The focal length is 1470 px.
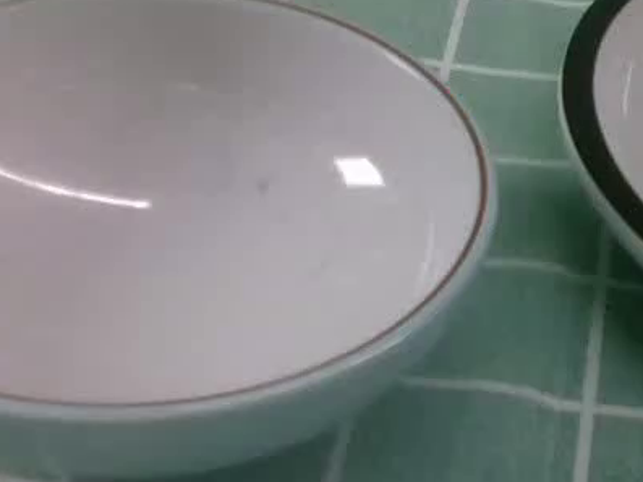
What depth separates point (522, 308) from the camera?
12.25 inches

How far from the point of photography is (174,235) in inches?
12.52

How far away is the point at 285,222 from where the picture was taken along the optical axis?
12.41 inches

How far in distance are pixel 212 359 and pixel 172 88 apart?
0.216 feet

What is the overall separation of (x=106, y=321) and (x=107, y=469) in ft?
0.200

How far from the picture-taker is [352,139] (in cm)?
31.5

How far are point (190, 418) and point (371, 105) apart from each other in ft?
0.324

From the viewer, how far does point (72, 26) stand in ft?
1.069

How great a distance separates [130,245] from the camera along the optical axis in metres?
0.315

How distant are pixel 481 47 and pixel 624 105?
54 millimetres

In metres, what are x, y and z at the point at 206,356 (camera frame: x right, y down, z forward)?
(-0.022, 0.023, 0.297)

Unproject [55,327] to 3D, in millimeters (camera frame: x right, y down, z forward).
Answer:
(-50, 17, 301)

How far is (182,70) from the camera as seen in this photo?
32.9cm

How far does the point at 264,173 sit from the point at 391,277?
0.154 feet

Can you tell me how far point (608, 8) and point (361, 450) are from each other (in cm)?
14.0

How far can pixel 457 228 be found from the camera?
27.5 centimetres

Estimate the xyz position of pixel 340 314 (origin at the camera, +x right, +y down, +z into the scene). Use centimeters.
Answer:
(0.4, 1.5, 29.3)

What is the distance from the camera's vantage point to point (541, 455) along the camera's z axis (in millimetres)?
280
